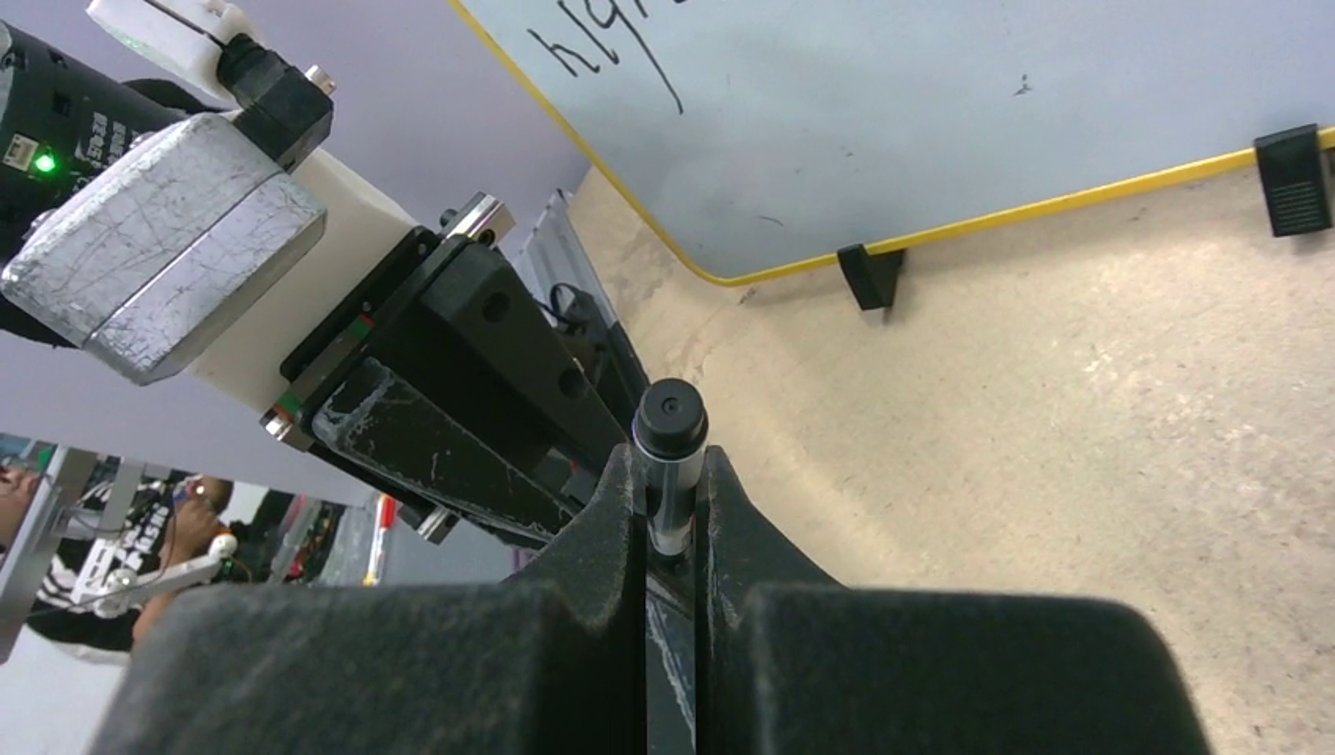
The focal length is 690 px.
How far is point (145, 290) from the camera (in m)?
0.10
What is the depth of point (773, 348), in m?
0.38
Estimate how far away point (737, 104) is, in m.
0.28
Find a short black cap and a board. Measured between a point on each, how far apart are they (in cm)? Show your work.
Short black cap: pixel (669, 416), depth: about 9.7 cm
Board: pixel (803, 129), depth: about 27.5 cm
Difference across the image: about 12.0 cm
Depth difference = 27.5 - 9.7 = 17.8 cm
Straight-line distance = sqrt(difference across the image^2 + depth difference^2) = sqrt(12.0^2 + 17.8^2) = 21.5 cm
